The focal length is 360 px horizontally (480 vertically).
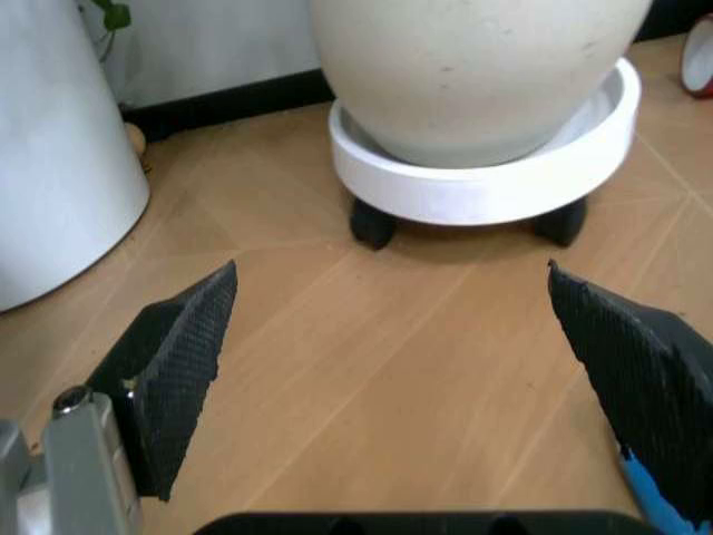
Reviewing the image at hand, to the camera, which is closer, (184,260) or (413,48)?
(413,48)

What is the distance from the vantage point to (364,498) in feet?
1.045

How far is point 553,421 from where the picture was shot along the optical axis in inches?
12.88

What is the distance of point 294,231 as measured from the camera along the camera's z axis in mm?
581

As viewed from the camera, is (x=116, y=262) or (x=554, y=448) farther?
(x=116, y=262)

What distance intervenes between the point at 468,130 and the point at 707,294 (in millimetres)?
282

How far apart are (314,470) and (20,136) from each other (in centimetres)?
53.8

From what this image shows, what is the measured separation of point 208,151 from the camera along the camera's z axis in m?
0.844

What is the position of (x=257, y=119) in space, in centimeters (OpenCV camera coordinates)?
(-23.9, -28.1, 91.2)

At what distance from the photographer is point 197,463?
1.205 feet

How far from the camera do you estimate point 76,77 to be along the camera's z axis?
0.555 m

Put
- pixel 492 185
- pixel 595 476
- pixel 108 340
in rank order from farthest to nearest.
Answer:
pixel 108 340 > pixel 492 185 > pixel 595 476

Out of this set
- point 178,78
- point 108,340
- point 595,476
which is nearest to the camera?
point 595,476

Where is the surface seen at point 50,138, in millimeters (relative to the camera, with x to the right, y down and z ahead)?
(-446, -143, 530)

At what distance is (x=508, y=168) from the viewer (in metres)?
0.377

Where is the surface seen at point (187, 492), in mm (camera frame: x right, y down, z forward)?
(-161, 164, 351)

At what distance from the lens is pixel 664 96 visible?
0.628 metres

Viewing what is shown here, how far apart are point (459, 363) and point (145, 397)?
34.9cm

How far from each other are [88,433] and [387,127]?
39.0cm

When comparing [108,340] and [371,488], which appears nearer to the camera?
[371,488]

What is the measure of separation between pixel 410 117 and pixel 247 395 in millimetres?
290

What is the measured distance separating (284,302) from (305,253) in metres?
0.077

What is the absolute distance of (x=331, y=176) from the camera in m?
0.665
